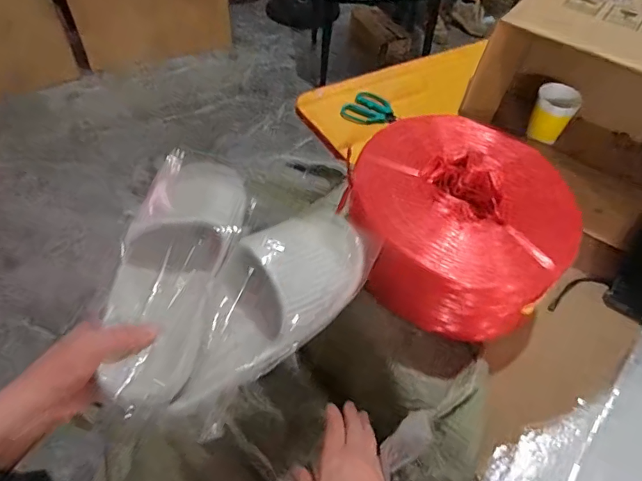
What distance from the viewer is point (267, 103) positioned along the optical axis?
89.65 inches

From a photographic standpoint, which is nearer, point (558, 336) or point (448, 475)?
point (448, 475)

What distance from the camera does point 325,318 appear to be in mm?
470

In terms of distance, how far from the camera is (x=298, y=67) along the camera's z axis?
7.586 ft

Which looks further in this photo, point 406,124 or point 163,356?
point 406,124

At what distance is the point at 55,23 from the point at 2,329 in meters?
1.601

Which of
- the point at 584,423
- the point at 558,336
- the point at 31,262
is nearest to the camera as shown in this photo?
the point at 584,423

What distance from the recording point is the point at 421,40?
234.2 cm

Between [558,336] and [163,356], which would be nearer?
[163,356]

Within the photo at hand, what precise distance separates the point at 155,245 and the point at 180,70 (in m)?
2.058

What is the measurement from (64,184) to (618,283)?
64.57 inches

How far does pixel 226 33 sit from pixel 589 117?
196.1 centimetres

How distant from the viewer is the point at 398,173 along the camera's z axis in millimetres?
546

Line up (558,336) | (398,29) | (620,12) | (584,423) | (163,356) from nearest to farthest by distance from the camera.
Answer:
(163,356)
(584,423)
(620,12)
(558,336)
(398,29)

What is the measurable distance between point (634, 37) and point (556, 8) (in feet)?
0.331

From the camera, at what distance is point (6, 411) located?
0.362 m

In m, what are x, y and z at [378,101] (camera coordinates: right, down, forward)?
(0.113, -0.272, 0.886)

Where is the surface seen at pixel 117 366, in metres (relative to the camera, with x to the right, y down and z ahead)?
(-0.180, 0.112, 0.402)

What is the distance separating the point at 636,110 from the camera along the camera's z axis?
0.813 metres

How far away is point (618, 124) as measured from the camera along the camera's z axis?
0.836 meters

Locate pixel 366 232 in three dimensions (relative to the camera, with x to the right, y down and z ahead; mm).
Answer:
(51, -9, 513)

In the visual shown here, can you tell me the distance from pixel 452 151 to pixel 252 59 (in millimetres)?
2006

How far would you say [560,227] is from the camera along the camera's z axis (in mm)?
513
